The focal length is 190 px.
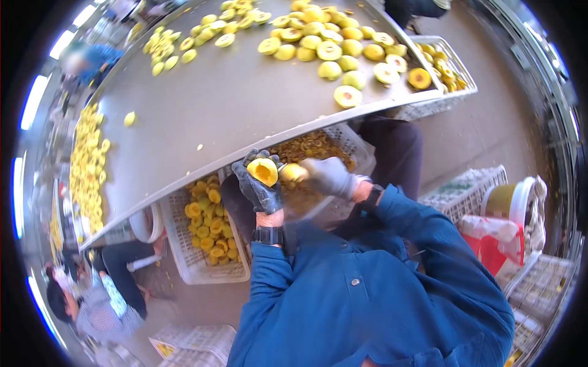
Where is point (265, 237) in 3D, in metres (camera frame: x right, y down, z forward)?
(-0.073, 0.094, 0.354)

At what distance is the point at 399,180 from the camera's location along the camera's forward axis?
0.41 metres

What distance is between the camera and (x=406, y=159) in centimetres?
40.8

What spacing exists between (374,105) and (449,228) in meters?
0.32

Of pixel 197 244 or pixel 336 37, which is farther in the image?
pixel 197 244

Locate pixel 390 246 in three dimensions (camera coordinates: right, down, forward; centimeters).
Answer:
(20.1, 13.2, 38.9)

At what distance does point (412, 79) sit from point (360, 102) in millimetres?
203

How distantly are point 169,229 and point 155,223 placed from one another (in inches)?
4.95

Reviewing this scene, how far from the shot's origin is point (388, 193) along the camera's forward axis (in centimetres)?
35.4

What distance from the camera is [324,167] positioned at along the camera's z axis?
0.38 metres

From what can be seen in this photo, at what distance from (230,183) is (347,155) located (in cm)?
47.9

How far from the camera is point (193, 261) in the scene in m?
0.73

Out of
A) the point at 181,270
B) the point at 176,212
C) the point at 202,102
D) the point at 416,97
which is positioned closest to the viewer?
the point at 416,97

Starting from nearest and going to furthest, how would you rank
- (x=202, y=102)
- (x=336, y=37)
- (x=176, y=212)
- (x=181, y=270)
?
(x=336, y=37) < (x=202, y=102) < (x=181, y=270) < (x=176, y=212)

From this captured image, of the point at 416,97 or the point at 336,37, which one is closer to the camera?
the point at 416,97

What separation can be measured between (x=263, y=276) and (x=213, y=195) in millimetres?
554

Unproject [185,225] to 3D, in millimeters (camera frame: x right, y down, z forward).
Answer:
(-563, 174, 771)

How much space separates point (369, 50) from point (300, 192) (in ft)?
1.95

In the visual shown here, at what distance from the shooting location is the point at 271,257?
0.35 meters

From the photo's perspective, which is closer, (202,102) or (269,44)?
(269,44)

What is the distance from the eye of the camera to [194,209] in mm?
768

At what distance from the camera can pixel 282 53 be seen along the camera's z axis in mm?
453

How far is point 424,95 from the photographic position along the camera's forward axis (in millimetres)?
381
